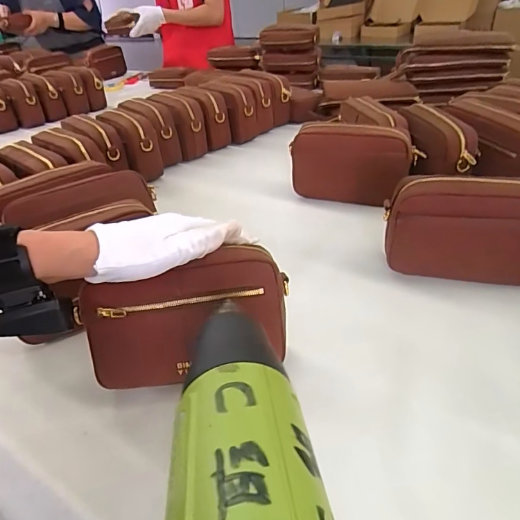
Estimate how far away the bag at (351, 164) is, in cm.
68.7
